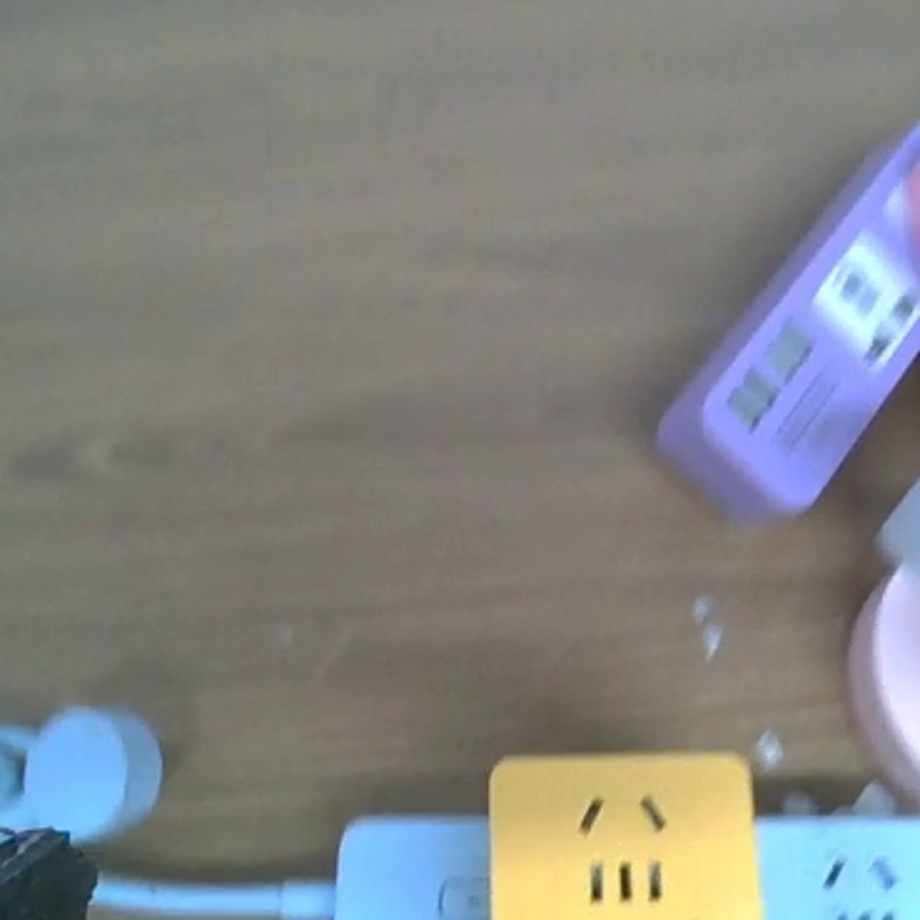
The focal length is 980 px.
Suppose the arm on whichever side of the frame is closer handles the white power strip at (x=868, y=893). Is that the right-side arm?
yes
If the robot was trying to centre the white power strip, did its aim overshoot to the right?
no
